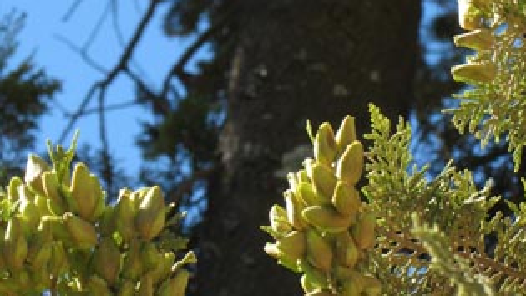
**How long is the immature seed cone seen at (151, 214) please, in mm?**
12

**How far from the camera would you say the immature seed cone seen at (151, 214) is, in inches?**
19

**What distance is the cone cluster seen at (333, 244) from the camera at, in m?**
0.47

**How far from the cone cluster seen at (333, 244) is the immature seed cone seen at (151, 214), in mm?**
44

